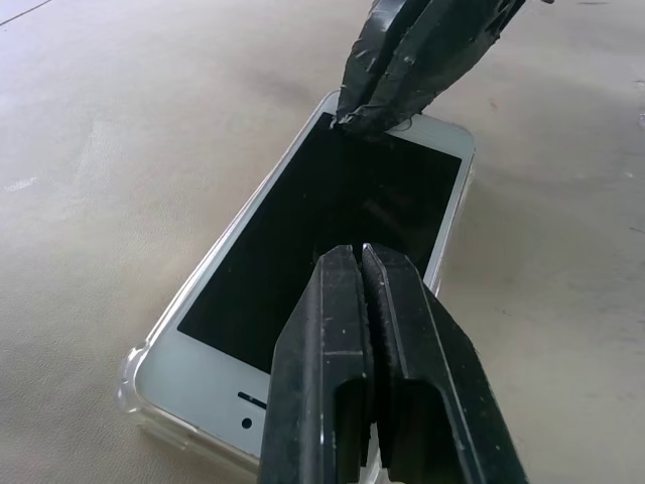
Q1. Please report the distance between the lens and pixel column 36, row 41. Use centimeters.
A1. 17.2 cm

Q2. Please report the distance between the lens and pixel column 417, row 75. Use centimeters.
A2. 10.8 cm

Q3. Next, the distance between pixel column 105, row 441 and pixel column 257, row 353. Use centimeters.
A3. 3.8 cm

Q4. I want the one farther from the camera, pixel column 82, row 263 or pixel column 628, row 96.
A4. Pixel column 628, row 96

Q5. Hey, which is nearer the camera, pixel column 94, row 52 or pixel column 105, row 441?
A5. Pixel column 105, row 441

